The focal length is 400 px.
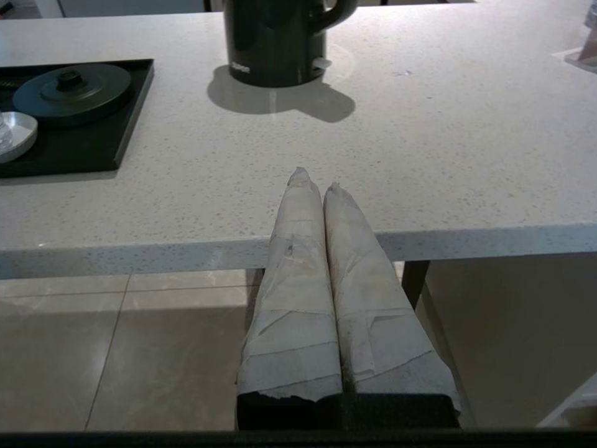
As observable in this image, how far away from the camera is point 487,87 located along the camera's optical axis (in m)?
0.507

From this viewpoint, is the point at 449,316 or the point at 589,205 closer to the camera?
the point at 589,205

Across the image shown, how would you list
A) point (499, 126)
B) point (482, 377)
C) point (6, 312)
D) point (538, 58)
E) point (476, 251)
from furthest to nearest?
point (6, 312) > point (482, 377) > point (538, 58) > point (499, 126) > point (476, 251)

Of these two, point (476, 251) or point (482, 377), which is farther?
point (482, 377)

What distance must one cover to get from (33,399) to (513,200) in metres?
1.230

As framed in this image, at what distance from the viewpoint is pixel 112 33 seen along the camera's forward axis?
660 millimetres

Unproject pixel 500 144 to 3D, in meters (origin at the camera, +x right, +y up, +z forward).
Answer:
(0.208, 0.082, 0.415)

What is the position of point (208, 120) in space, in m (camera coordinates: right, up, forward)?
(-0.103, 0.118, 0.454)

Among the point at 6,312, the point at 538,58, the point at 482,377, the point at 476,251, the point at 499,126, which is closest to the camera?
the point at 476,251

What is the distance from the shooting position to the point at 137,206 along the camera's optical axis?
13.69 inches

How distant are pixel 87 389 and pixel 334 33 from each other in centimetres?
106.7

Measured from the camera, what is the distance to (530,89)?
1.653ft

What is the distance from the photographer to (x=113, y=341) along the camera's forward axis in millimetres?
1157

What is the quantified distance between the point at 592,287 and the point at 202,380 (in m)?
0.914

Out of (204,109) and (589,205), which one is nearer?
(589,205)

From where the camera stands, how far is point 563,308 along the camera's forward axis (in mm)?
663

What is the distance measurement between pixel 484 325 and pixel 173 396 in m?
0.805

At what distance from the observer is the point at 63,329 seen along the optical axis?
1.179 metres

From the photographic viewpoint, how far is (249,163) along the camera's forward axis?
1.286 ft

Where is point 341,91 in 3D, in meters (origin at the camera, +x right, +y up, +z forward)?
(0.054, 0.166, 0.503)

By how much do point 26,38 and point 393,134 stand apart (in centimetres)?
62.8

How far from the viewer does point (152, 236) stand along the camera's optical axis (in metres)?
0.322

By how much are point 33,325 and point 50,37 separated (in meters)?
0.909
